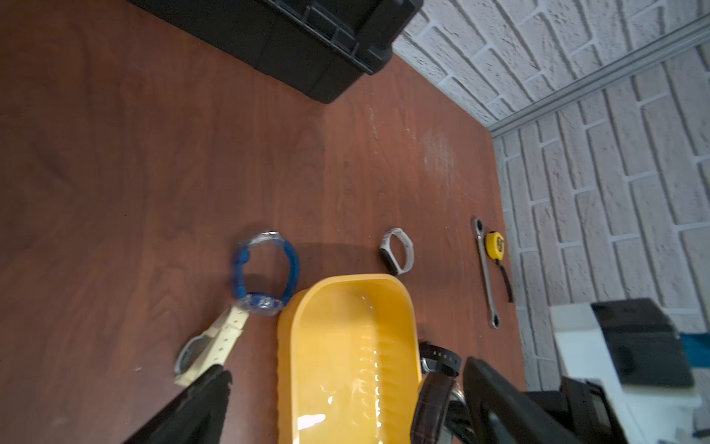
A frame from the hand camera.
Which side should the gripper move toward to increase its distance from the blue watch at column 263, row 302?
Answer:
right
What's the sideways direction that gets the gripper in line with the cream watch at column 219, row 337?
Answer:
left
